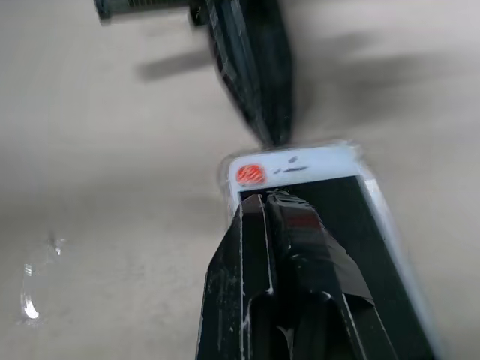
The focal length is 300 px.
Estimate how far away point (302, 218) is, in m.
0.073
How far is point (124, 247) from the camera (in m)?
0.109
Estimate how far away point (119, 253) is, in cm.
10.8
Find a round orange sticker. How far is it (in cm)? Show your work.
Position in the image: (252, 175)
Edge pixels: (236, 174), (265, 174)
Size in the image = 265 − 236 = 29 px
Actual size ≈ 1.1 cm
Distance from the camera = focal length × actual size / size in the image = 300 × 1.1 / 29 = 11.4 cm
